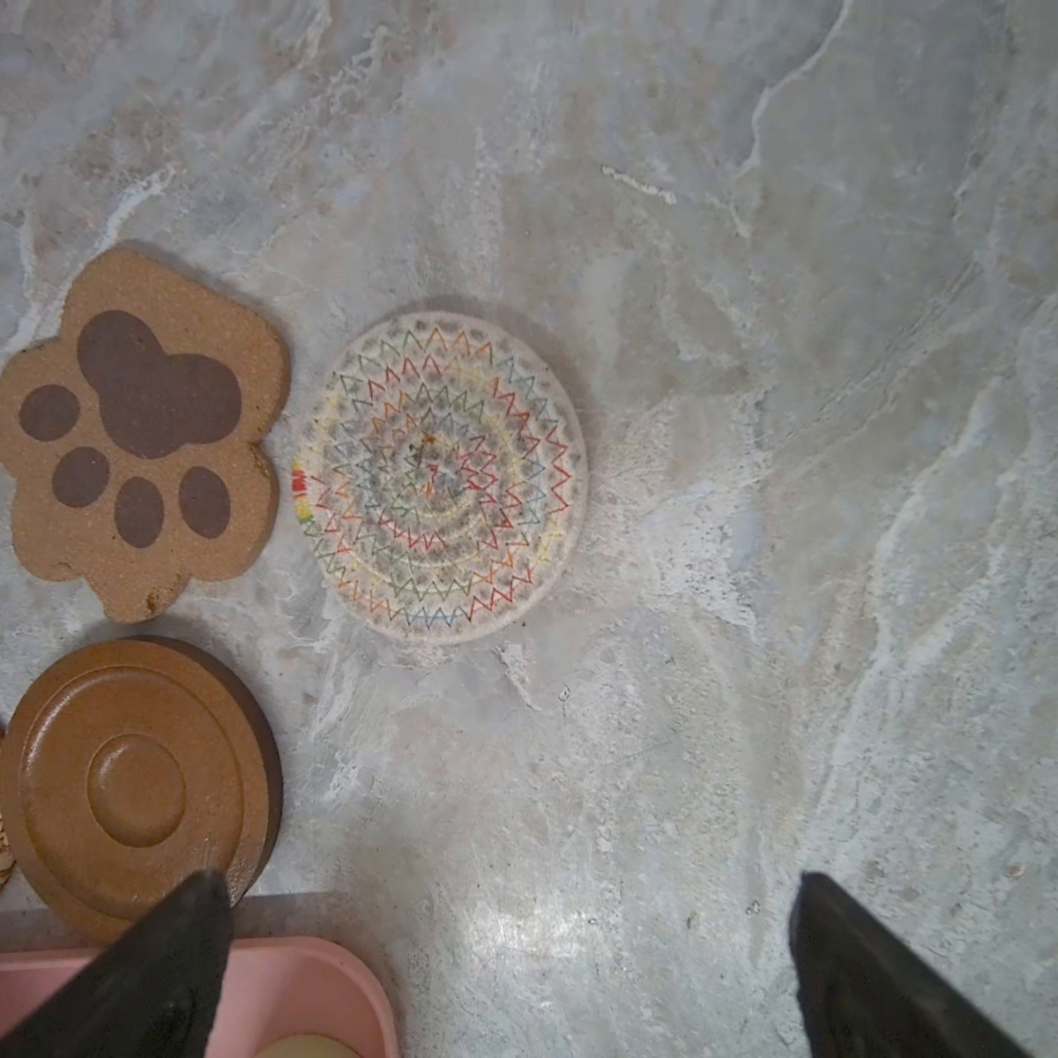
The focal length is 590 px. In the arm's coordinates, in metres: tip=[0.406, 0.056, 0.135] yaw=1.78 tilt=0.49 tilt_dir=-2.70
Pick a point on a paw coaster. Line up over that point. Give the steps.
Paw coaster: pixel (134, 409)
Spot straight below the gripper: (544, 712)
Offset right in the image ≈ -0.156 m
Offset up in the image ≈ 0.105 m
Image right, in the arm's axes = (cos(yaw), sin(yaw)) = (cos(1.78), sin(1.78)) = (-0.208, 0.978)
Image up, in the arm's axes = (-sin(yaw), cos(yaw)) = (-0.978, -0.208)
Move = offset right × image right + offset up × image up = -0.156 × (-0.208, 0.978) + 0.105 × (-0.978, -0.208) = (-0.070, -0.174) m
New position = tip + move = (0.406, 0.056) + (-0.070, -0.174) = (0.336, -0.118) m
Length of the move = √((-0.070)² + (-0.174)²) = 0.188 m
Lined up before the move (within 0.02 m)? 0.188 ≥ 0.02, so no
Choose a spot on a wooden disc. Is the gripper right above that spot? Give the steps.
Wooden disc: pixel (140, 755)
Spot straight below the gripper: (544, 712)
Offset right in the image ≈ -0.156 m
Offset up in the image ≈ -0.019 m
Image right, in the arm's axes = (cos(yaw), sin(yaw)) = (cos(1.78), sin(1.78)) = (-0.208, 0.978)
Image up, in the arm's axes = (-sin(yaw), cos(yaw)) = (-0.978, -0.208)
Move = offset right × image right + offset up × image up = -0.156 × (-0.208, 0.978) + (-0.019) × (-0.978, -0.208) = (0.051, -0.149) m
New position = tip + move = (0.406, 0.056) + (0.051, -0.149) = (0.457, -0.093) m
Length of the move = √(0.051² + (-0.149)²) = 0.157 m
Lined up (within 0.02 m)? 0.157 ≥ 0.02, so no
